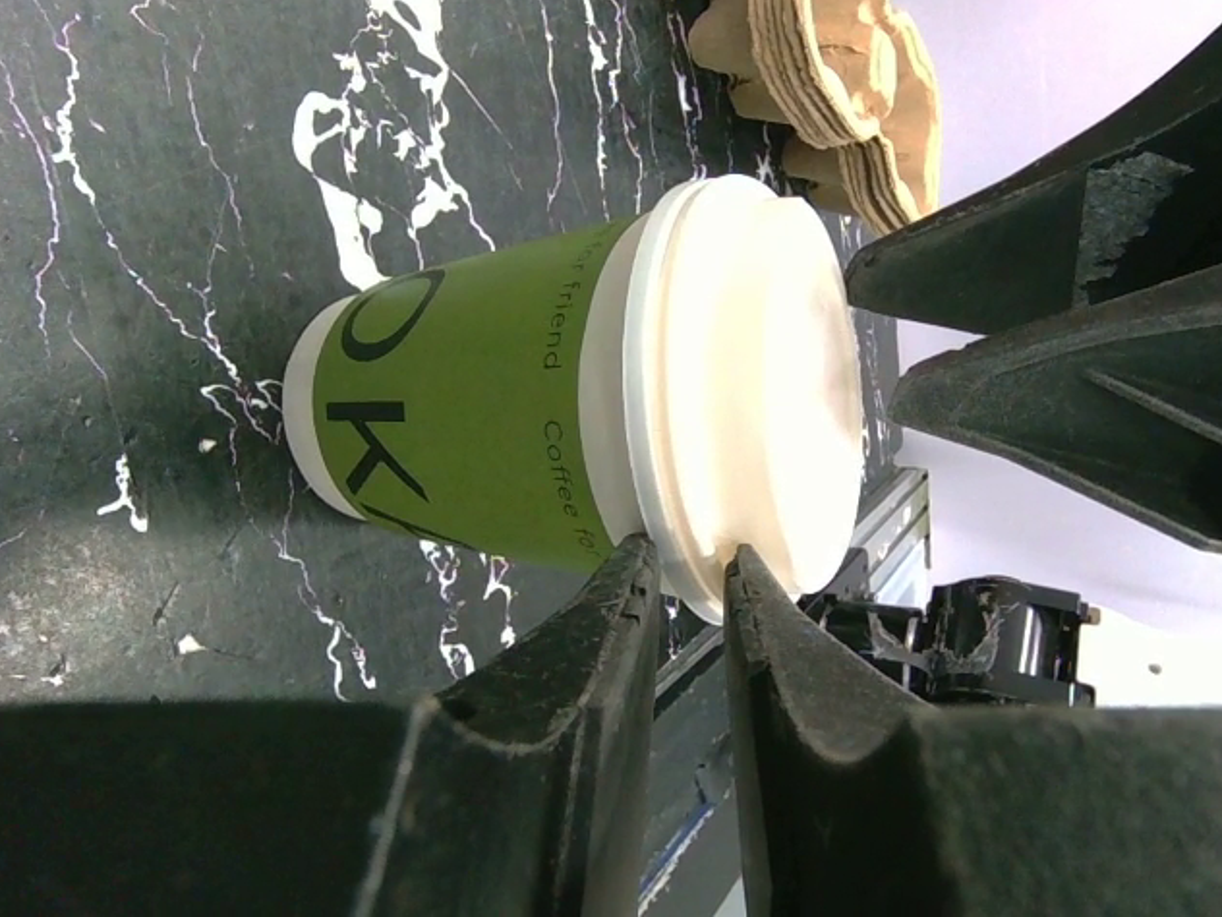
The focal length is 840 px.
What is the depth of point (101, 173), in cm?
16.1
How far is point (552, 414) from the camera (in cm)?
14.4
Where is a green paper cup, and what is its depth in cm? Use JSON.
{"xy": [581, 389], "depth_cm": 14.0}
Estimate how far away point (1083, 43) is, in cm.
61.2
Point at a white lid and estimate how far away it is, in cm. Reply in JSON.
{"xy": [741, 345], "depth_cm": 14.2}
